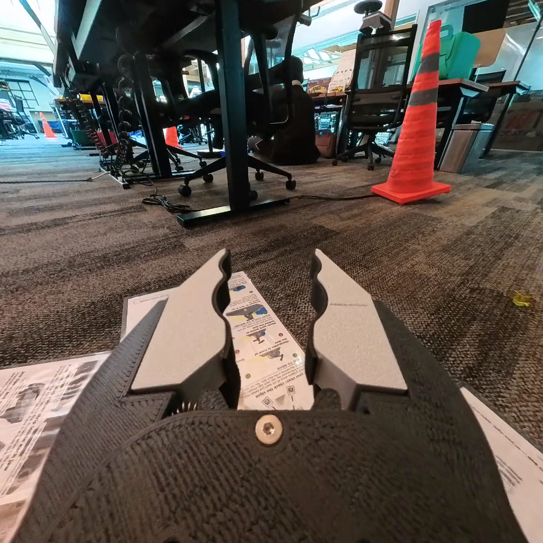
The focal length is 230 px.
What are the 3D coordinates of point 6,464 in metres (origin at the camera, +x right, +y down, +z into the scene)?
(-0.311, 0.226, 0.267)

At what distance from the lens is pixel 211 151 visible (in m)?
2.999

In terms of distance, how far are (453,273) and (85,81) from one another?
239.2cm

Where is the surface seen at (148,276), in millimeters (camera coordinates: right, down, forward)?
(-327, 14, 605)

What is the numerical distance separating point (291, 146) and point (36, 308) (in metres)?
2.396

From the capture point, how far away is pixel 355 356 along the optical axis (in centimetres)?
7.0

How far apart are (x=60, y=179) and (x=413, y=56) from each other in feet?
20.733

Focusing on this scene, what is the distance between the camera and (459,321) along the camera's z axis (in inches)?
18.52

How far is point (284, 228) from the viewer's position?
90.4 centimetres

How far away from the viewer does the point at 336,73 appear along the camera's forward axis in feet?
10.119

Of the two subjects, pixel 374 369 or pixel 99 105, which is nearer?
pixel 374 369

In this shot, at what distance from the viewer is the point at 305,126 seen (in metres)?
2.274

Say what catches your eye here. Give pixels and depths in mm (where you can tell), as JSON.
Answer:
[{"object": "cable", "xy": [165, 202]}, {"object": "sheet", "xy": [258, 322], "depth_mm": 465}]

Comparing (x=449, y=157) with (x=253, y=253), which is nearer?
(x=253, y=253)

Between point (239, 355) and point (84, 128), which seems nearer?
point (239, 355)

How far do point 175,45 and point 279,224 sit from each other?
1.126 m

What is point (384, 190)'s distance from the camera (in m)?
1.317

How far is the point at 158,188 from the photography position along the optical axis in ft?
4.851
